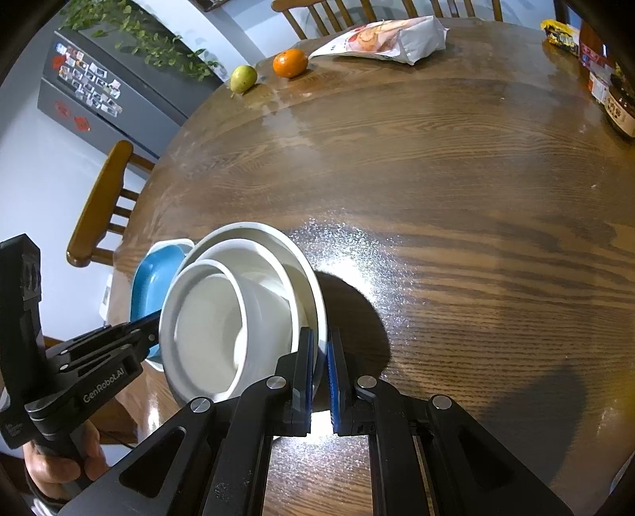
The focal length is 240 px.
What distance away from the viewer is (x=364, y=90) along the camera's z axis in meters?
0.235

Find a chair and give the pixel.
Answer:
(99,202)

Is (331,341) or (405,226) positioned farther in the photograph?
(405,226)

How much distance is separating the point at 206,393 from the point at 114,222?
0.701 meters

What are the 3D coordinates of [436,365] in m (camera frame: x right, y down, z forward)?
(0.074, 0.058, 0.129)

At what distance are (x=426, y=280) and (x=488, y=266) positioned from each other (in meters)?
0.045

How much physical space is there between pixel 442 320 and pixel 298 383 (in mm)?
102

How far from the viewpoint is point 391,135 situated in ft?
0.642

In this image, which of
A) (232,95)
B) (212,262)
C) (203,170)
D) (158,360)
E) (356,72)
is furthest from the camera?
(232,95)

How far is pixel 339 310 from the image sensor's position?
0.555 ft

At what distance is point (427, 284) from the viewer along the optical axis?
147mm

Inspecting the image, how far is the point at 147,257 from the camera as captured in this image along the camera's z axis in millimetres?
256

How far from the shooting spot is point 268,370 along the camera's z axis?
11.4 cm

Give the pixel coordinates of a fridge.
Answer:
(99, 95)

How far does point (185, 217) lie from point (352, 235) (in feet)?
0.839

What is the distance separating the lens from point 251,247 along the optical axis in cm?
13.5

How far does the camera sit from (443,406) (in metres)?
0.063

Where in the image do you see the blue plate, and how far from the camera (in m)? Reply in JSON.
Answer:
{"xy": [151, 278], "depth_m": 0.267}

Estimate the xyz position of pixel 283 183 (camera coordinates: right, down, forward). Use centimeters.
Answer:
(-3.2, -9.0, 23.6)

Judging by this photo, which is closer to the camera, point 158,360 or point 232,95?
point 158,360
